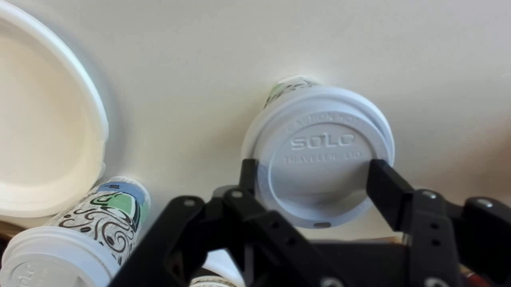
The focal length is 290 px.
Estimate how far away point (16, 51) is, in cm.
27.4
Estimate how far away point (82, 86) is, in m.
0.261
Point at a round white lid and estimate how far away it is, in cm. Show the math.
Pixel: (323, 160)
Opposite edges: (254, 118), (366, 182)
Apparent size = √((366 - 254)² + (182 - 118)²) = 129 px
True size ≈ 7.3 cm
Distance from the camera = focal length · true size / apparent size = 290 · 7.3 / 129 = 16.4 cm
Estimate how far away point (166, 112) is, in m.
0.295
